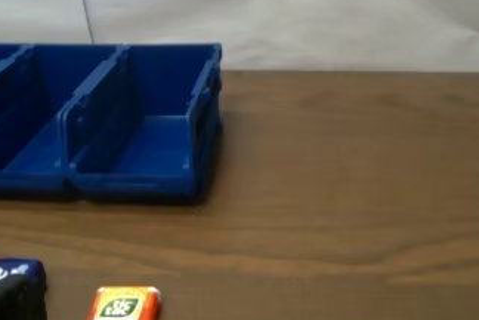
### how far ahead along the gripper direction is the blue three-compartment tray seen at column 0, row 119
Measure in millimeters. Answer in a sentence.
I'd say 303 millimetres.

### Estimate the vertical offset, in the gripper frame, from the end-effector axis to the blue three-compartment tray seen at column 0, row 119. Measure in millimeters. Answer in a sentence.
Move 119 millimetres down.

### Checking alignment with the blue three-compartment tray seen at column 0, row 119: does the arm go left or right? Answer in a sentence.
Pretty sure it's left.

